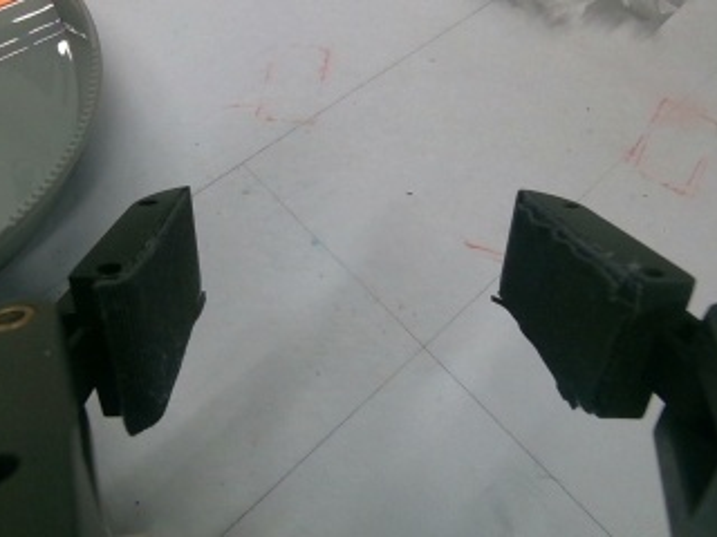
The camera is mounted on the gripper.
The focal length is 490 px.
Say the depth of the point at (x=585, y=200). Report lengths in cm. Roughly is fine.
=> 19 centimetres.
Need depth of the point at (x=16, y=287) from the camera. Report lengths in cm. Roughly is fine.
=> 15 centimetres.
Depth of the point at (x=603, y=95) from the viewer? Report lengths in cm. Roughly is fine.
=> 21 centimetres.
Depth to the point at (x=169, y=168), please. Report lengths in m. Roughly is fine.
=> 0.17 metres.
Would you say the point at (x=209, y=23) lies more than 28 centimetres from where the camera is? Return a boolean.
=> False
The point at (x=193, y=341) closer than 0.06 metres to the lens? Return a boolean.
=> False
